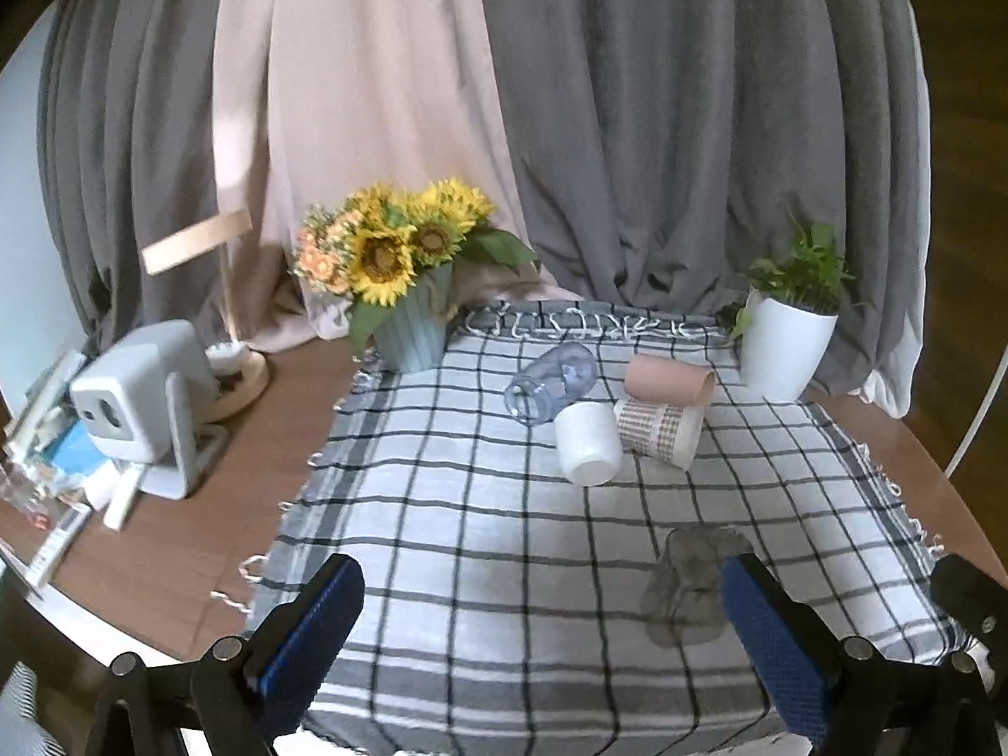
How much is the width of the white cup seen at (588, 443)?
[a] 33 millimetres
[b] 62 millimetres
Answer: b
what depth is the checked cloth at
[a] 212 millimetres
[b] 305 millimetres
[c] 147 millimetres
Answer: b
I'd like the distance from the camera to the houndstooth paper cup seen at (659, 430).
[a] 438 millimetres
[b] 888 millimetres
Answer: a
